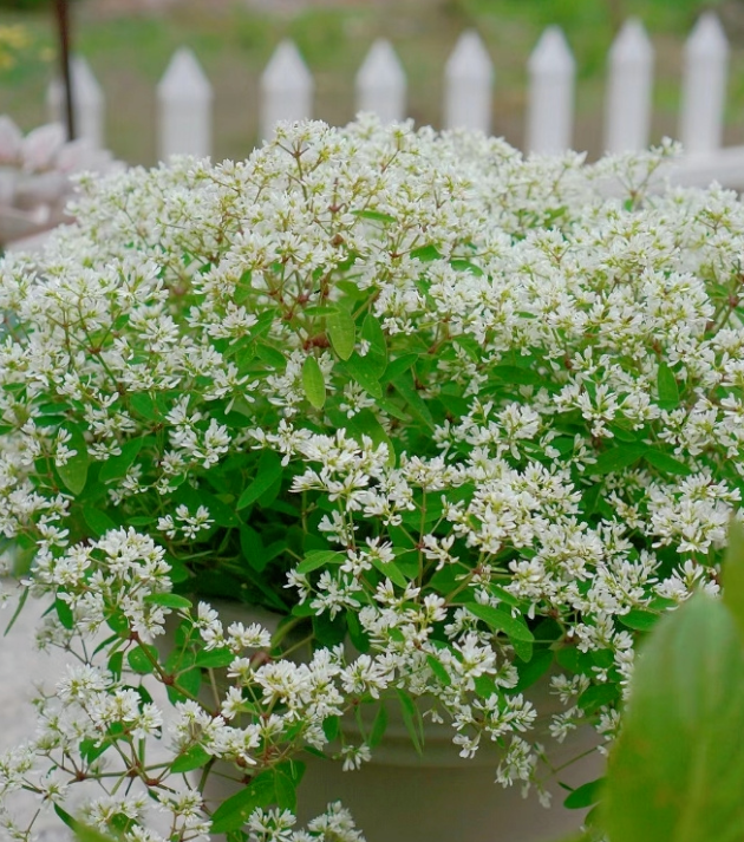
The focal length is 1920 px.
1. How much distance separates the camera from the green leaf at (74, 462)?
819 mm.
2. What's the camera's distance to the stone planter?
860 mm.
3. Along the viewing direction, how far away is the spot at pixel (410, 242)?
832 mm.
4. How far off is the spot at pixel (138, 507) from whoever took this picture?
870 mm.
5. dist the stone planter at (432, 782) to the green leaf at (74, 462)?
215 mm.
